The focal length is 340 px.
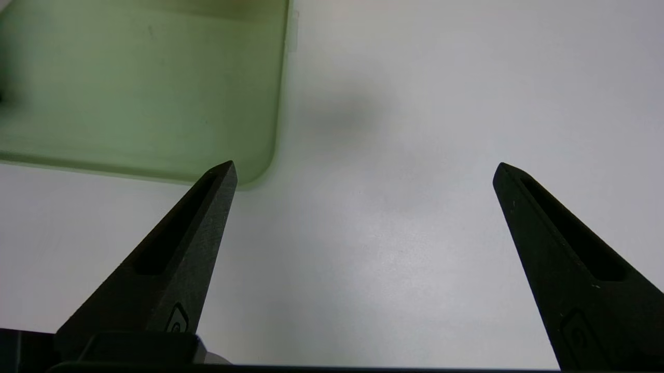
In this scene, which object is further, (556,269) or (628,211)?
(628,211)

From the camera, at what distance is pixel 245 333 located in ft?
0.928

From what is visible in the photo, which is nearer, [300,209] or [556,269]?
[556,269]

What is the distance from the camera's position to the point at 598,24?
0.843 ft

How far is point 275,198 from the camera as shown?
0.890 ft

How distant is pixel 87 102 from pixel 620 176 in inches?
16.87

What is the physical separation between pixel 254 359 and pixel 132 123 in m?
0.219

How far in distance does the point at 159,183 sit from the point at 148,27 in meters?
0.122

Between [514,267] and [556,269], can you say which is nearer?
[556,269]

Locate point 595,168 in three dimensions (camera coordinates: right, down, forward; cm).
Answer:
(20.8, -1.6, 26.7)

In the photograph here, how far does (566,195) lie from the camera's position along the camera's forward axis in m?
0.269

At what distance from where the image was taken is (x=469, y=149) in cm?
26.6

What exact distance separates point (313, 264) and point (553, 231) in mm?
212

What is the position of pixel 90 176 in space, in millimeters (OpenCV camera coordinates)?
(-198, -10, 270)

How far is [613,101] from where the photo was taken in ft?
0.859

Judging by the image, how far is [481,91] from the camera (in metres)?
0.262

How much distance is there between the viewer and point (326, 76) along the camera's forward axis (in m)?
0.262

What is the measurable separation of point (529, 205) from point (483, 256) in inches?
7.83

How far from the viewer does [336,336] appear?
0.924ft

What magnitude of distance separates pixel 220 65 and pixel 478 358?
31.9 cm

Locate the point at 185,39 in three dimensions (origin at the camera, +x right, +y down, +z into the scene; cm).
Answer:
(-11.6, -11.6, 25.9)
